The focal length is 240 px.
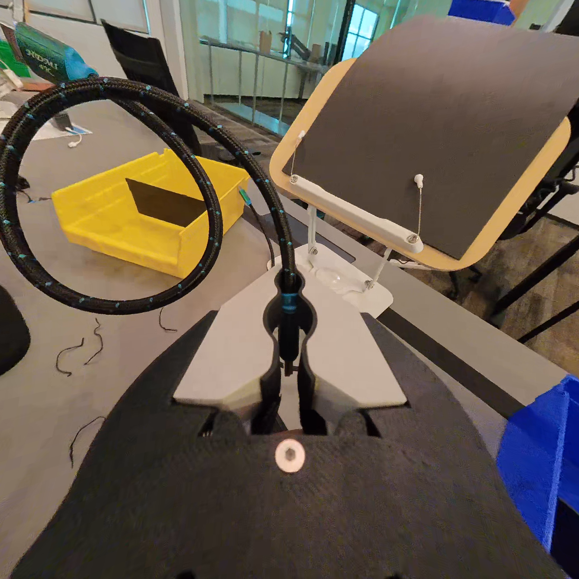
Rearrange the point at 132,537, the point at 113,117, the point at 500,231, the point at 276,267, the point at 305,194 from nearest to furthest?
the point at 132,537 → the point at 276,267 → the point at 500,231 → the point at 305,194 → the point at 113,117

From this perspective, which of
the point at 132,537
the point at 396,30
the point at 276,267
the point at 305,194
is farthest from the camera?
the point at 396,30

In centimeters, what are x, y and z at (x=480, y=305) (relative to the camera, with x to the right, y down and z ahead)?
(133.5, 11.3, 169.5)

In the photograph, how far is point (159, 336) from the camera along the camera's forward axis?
34.4cm

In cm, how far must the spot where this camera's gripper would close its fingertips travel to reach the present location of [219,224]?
4.9

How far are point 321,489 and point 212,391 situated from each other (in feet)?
0.12

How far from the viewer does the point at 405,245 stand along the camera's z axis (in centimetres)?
30.5

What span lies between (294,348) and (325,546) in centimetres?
8.7

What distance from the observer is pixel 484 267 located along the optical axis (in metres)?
2.07

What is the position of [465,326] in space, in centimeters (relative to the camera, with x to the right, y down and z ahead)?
(33.4, 7.1, 46.1)

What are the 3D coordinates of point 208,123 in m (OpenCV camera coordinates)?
(-0.034, -0.070, 0.102)

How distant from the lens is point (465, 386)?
0.37 metres

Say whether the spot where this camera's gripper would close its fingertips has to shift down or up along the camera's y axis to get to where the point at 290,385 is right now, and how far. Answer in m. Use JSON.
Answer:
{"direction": "down", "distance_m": 0.144}

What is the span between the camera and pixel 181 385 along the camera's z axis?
6.7cm

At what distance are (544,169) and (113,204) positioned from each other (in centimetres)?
65.1

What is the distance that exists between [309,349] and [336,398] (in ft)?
0.06

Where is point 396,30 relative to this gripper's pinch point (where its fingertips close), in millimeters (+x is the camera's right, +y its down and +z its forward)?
(174, -409, 246)

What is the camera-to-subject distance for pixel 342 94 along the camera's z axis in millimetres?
377

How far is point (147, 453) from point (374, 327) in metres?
0.07

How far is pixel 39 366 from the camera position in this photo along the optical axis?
291mm

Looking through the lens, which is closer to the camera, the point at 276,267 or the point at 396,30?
the point at 276,267

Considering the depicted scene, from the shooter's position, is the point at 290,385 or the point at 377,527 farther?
the point at 290,385

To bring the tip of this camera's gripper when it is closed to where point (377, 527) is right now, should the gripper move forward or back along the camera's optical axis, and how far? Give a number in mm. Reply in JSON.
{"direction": "back", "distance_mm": 112}

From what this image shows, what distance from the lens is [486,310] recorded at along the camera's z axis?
1.67 meters

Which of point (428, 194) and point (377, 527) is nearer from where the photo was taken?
point (377, 527)

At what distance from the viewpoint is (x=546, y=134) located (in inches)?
11.17
